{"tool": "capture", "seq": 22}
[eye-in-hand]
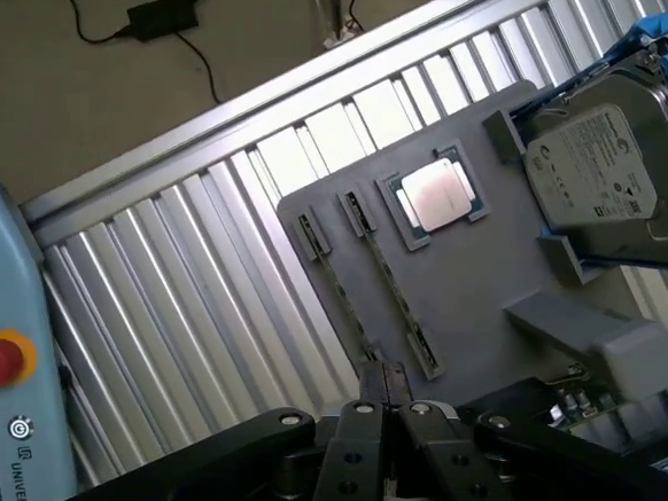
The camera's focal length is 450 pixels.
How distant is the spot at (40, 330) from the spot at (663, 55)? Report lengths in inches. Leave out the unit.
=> 14.6
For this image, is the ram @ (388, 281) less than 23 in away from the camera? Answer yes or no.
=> yes
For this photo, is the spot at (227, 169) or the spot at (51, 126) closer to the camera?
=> spot at (227, 169)
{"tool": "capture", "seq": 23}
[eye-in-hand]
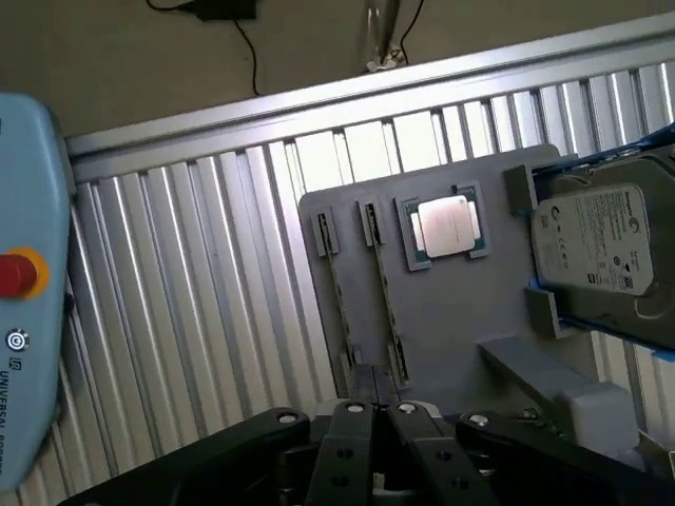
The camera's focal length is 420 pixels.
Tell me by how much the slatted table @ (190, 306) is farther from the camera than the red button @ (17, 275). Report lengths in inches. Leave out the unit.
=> 2.5
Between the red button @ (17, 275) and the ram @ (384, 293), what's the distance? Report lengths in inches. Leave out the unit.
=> 10.0
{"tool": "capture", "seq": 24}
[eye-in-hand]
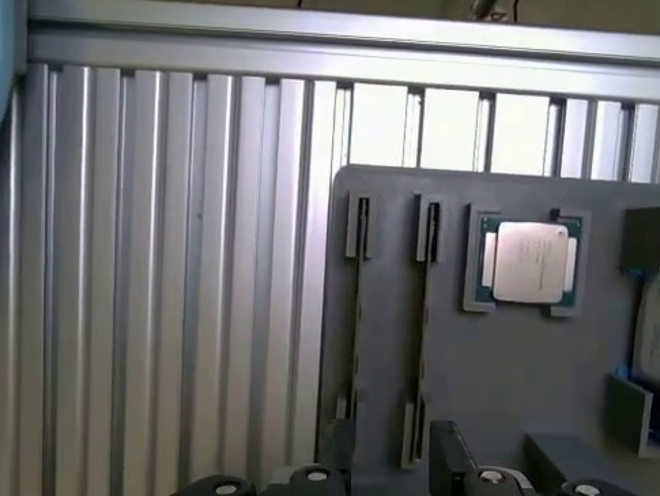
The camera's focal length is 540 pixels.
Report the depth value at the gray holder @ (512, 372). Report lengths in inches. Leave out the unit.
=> 11.6
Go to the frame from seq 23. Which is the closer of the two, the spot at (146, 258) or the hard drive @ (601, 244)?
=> hard drive @ (601, 244)
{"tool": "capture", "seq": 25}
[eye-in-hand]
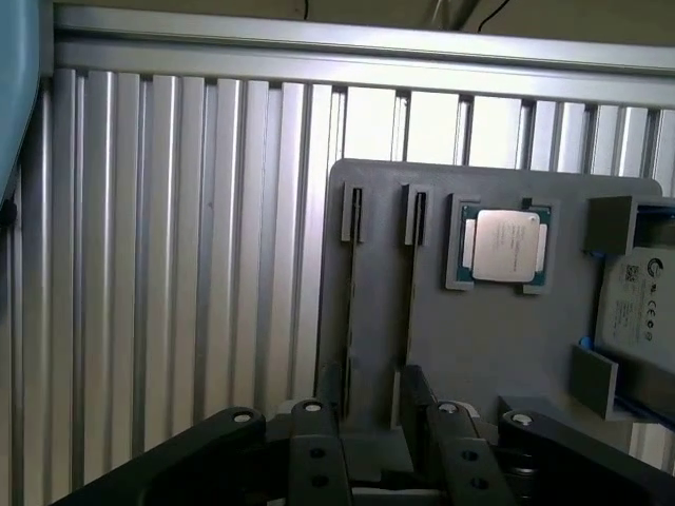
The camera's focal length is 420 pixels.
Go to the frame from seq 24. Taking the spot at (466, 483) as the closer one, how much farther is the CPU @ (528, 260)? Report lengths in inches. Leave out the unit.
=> 6.9
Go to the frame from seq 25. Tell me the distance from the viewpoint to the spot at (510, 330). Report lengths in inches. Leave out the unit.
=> 10.3
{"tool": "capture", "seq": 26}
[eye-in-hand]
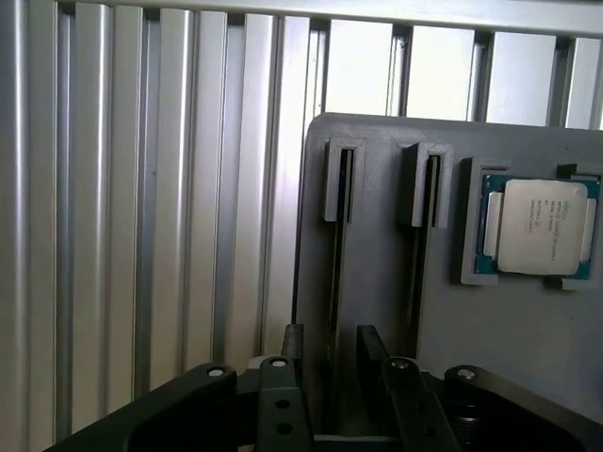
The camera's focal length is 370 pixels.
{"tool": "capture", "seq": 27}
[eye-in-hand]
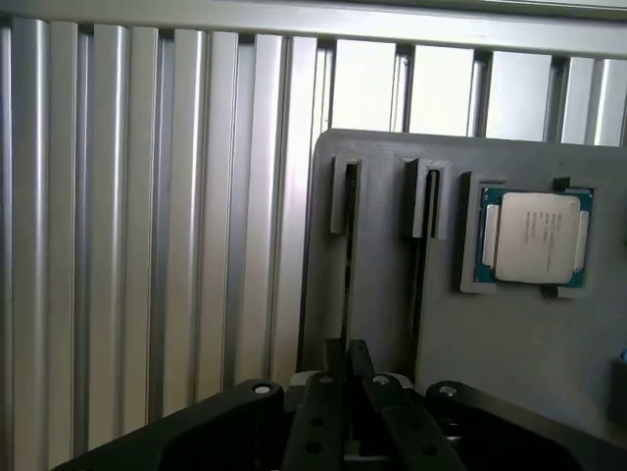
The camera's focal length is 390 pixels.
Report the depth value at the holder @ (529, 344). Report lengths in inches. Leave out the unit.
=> 7.8
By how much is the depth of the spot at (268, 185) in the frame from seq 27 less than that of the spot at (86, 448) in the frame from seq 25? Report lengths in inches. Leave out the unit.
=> 3.0
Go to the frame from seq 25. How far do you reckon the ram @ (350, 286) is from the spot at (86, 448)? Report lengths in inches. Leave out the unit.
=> 8.1
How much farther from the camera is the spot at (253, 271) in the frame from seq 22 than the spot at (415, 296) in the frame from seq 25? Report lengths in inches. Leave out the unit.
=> 3.2
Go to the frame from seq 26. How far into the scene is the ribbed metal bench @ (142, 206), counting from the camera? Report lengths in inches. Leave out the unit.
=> 7.3
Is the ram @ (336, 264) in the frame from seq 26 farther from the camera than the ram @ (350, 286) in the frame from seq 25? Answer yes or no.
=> no
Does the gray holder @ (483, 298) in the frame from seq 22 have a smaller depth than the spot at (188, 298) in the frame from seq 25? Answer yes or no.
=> no
